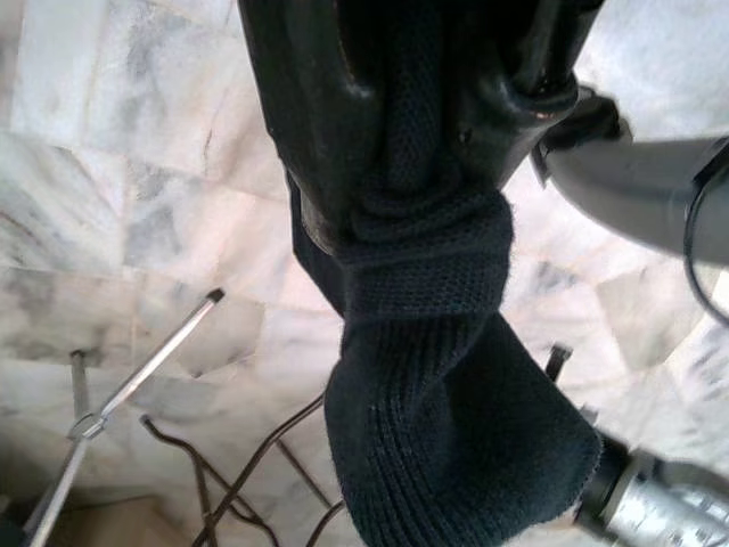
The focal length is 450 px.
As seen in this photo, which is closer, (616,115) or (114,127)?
(616,115)

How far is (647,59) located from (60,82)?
1.018m

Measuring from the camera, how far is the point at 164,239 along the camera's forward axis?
95.9 cm

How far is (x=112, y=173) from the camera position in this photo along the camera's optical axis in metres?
0.881

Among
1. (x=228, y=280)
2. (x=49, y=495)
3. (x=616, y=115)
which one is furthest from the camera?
(x=228, y=280)

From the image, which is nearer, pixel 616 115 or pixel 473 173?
pixel 473 173

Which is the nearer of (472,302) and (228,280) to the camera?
(472,302)

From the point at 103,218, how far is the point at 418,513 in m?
1.041

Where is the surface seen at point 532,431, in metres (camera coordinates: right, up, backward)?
(0.027, -0.023, -0.072)

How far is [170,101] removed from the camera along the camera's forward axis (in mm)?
809

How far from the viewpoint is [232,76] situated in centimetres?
78.6

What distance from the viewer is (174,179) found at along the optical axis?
888 mm

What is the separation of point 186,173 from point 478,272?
3.029 ft

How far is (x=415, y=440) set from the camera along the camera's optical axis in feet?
0.230

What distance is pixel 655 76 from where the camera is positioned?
2.530 ft

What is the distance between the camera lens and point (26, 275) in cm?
100.9

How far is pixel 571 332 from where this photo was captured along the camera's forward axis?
41.45 inches

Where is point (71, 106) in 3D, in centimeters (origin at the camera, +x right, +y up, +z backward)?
(-53.5, 32.5, -81.3)

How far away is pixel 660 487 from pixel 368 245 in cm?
32.1

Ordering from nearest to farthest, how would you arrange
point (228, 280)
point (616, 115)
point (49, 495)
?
point (616, 115), point (49, 495), point (228, 280)

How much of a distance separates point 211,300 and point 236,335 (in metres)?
0.137

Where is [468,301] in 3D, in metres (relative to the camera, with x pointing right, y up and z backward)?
(0.014, -0.002, -0.063)

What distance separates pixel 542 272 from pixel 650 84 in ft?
1.278
